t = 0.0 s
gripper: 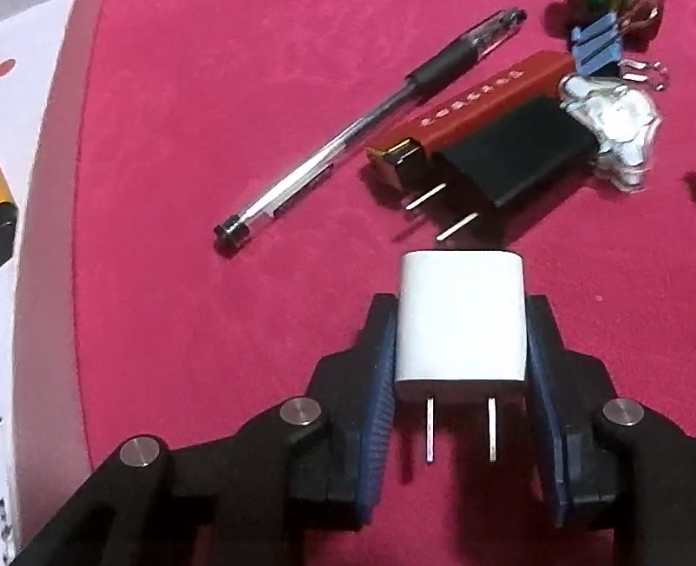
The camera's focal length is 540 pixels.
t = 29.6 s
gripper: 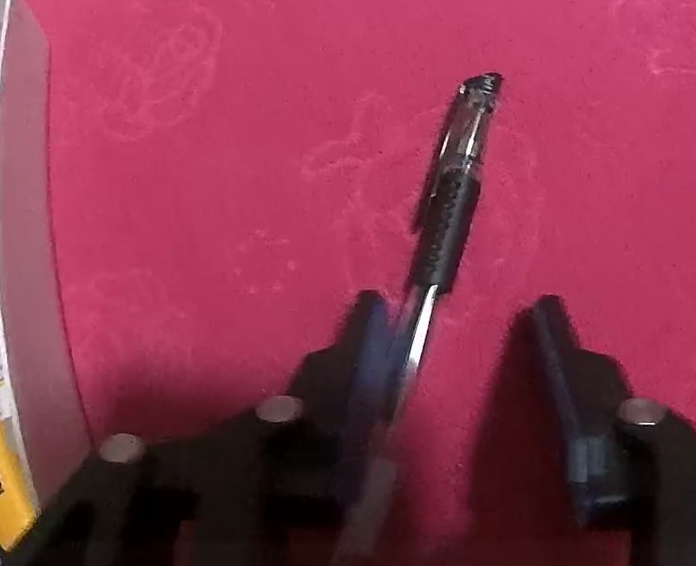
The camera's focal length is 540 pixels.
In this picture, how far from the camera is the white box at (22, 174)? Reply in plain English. The camera's distance to the white box at (22, 174) comes out to 133 millimeters.
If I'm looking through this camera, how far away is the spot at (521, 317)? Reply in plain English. The z-distance from the camera to the spot at (521, 317) is 122 millimeters.
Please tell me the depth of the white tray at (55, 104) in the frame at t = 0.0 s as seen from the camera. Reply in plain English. In camera coordinates, the white tray at (55, 104) in the frame at t = 0.0 s has a depth of 149 millimeters.
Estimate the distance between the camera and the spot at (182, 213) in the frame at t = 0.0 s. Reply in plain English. The picture puts the spot at (182, 213) in the frame at t = 0.0 s at a depth of 160 millimeters.
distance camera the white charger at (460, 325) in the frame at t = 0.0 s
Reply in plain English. From the lens, the white charger at (460, 325) in the frame at t = 0.0 s is about 102 millimeters away.
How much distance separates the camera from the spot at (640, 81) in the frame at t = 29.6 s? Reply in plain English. The range from the camera to the spot at (640, 81) in the frame at t = 29.6 s is 133 millimeters.
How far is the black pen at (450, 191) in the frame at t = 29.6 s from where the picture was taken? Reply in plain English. The z-distance from the camera to the black pen at (450, 191) in the frame at t = 29.6 s is 125 millimeters.
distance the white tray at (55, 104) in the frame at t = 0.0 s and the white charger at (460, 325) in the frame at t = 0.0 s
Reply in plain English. The straight-line distance between the white tray at (55, 104) in the frame at t = 0.0 s and the white charger at (460, 325) in the frame at t = 0.0 s is 142 millimeters.
